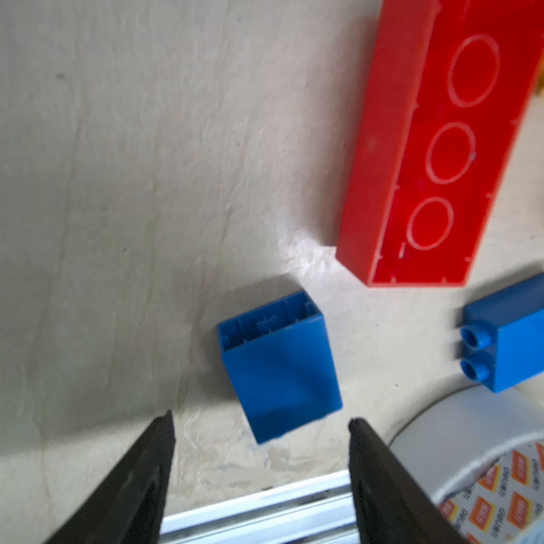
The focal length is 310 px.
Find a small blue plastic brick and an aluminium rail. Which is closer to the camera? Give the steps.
Small blue plastic brick: at (279, 367), depth: about 9.3 cm
Aluminium rail: at (266, 509), depth: about 13.7 cm
Comparison: 9.3 < 13.7
Answer: small blue plastic brick
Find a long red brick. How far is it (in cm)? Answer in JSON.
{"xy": [440, 156], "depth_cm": 7.5}
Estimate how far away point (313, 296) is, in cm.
10.3
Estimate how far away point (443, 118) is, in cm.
7.1
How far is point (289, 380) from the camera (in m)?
0.10
